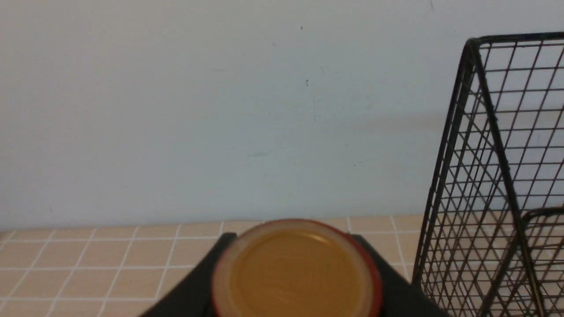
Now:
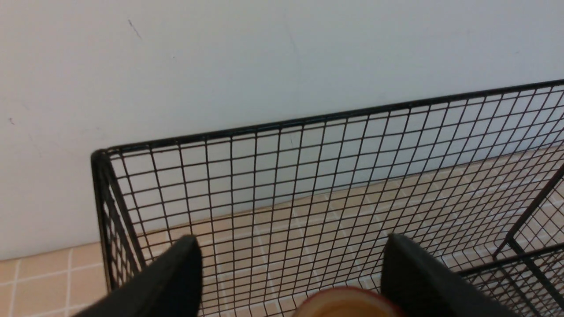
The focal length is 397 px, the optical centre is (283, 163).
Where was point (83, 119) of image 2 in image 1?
[364, 98]
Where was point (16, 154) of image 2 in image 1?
[304, 125]
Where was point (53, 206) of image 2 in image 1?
[311, 182]
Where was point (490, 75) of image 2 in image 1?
out of view
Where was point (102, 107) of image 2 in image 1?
[383, 87]
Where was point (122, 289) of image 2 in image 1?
on the gripper
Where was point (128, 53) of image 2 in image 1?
[422, 36]
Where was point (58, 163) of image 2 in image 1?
[331, 138]
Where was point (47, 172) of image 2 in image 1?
[319, 146]
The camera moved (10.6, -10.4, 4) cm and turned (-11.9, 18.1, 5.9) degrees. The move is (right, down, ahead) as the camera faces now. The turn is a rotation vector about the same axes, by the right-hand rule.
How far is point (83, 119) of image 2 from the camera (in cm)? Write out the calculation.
In image 1: (364, 98)
Lens distortion: small
Without the rotation = (364, 98) rotated by (11.9, -18.1, -5.9) degrees = (226, 8)
Shift in x = 226 - 83 = 143 px
Pixels from centre = 226 - 283 = -57 px
Depth = (focal length * move right - pixels from centre * move ahead) / shift = (397 * 10.6 - (-57) * 4) / 143 = (4208.2 - (-228)) / 143 = 4436.2 / 143 = 31.0 cm
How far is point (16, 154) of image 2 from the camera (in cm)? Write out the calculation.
In image 1: (304, 125)
Lens distortion: small
Without the rotation = (304, 125) rotated by (11.9, -18.1, -5.9) degrees = (165, 40)
Shift in x = 165 - 16 = 149 px
Pixels from centre = 165 - 283 = -118 px
Depth = (focal length * move right - pixels from centre * move ahead) / shift = (397 * 10.6 - (-118) * 4) / 149 = (4208.2 - (-472)) / 149 = 4680.2 / 149 = 31.4 cm
